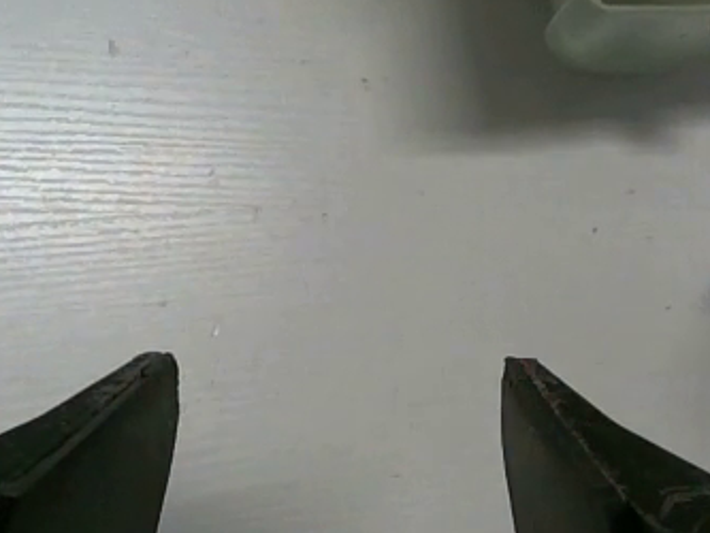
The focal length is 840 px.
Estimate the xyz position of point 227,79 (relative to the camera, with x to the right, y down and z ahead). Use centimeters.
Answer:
(-4.4, -6.4, 29.0)

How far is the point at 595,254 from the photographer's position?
0.346 metres

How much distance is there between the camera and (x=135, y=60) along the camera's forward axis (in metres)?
0.277

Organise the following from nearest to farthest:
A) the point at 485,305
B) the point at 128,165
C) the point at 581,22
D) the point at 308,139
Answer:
the point at 581,22 → the point at 128,165 → the point at 308,139 → the point at 485,305

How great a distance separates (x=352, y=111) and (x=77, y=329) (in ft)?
0.406

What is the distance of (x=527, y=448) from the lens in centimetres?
12.2

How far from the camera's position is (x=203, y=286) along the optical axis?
0.278 m

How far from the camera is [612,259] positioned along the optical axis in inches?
13.78

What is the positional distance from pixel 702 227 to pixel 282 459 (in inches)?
8.58

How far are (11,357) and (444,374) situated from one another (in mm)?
150

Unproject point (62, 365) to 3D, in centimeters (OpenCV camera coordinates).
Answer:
(-9.0, 3.1, 25.8)

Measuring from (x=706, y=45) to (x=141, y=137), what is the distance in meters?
0.213

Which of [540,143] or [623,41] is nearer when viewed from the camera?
[623,41]

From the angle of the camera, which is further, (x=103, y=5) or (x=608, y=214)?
(x=608, y=214)

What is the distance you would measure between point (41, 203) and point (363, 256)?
0.362 ft

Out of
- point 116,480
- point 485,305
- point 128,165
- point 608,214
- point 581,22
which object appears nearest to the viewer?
point 116,480

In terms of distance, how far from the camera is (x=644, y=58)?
12.65 inches

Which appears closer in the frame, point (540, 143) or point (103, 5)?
point (103, 5)

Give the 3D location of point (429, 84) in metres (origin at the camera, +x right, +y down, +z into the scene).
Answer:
(0.029, -0.070, 0.323)

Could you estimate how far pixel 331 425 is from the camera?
0.956ft

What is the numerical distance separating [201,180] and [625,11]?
0.143m

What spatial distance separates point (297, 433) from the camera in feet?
0.939

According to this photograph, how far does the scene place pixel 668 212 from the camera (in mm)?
365
